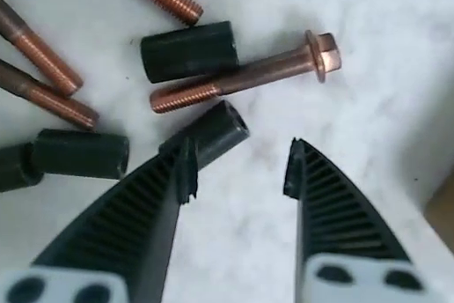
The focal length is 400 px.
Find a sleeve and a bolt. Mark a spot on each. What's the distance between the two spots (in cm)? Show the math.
Sleeve: at (189, 51), depth ≈ 13.3 cm
Bolt: at (248, 71), depth ≈ 14.0 cm
Gap in the image plane ≈ 2.1 cm
Depth gap = 14.0 − 13.3 = 0.7 cm
Straight-line distance = √(gap in the image plane² + depth gap²) = √(2.1² + 0.7²) = 2.2 cm
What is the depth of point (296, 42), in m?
0.144
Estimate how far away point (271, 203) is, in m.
0.168
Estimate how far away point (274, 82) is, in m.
0.151
